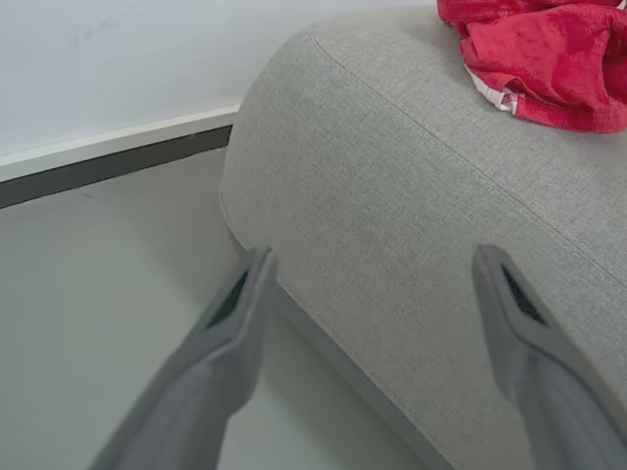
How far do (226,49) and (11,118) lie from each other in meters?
0.276

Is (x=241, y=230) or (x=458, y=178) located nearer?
(x=458, y=178)

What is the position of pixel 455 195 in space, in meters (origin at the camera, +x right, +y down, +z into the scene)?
(0.103, -0.029, 0.343)

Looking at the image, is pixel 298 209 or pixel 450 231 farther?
pixel 298 209

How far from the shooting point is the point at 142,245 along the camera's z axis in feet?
2.049

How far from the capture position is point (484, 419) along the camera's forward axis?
0.367 meters

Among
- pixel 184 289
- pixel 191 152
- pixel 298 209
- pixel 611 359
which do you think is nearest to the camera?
pixel 611 359

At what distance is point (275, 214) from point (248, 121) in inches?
3.57

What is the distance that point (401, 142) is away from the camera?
1.195ft

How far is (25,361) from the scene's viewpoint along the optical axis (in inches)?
19.35

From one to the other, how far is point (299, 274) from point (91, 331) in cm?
23.5

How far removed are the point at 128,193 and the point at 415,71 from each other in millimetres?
449

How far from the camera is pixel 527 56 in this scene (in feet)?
1.156

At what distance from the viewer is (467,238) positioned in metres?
0.337

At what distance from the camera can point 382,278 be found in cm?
39.1

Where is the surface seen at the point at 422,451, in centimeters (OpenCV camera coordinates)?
(10.4, 20.7, 45.7)

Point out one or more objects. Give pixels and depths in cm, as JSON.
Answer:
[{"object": "seat", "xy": [571, 270], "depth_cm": 30.8}]

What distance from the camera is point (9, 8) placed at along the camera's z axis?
0.464 metres
